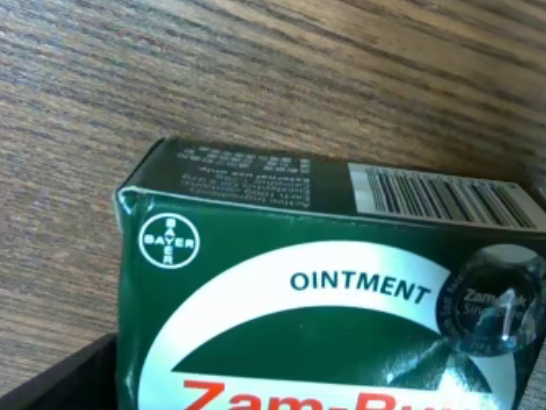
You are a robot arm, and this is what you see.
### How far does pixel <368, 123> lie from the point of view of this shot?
That's 8.9 cm.

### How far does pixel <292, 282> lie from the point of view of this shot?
That's 7.0 cm.

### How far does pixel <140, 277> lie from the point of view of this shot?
That's 7.2 cm.

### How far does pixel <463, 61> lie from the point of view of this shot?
That's 8.3 cm.

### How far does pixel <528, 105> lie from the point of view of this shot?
That's 8.5 cm.

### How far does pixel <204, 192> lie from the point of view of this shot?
That's 7.2 cm.

